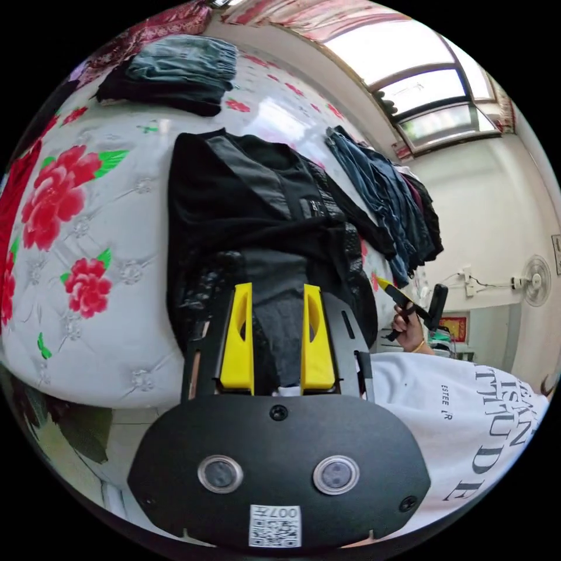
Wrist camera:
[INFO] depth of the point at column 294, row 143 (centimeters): 44
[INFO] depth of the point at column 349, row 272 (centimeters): 45
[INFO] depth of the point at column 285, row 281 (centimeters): 31
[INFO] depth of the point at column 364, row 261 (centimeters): 57
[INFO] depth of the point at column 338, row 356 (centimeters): 7
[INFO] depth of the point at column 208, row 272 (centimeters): 22
